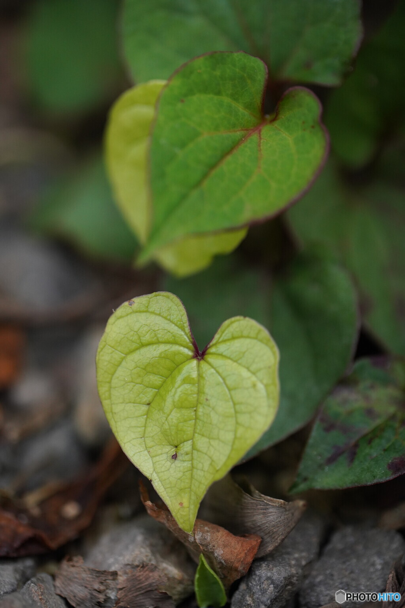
Query: Planning a pinch grasp: is the heart-shaped pale green leaf at x=184, y=396 narrower than the 1 centimeter finger gap?
Result: No.
Query: Work out how far the dried brown leaf at x=210, y=542 is from the camera's viewpoint.
Result: 14.5 centimeters.
Query: distance camera the heart-shaped pale green leaf at x=184, y=396
Result: 13.9 centimeters.
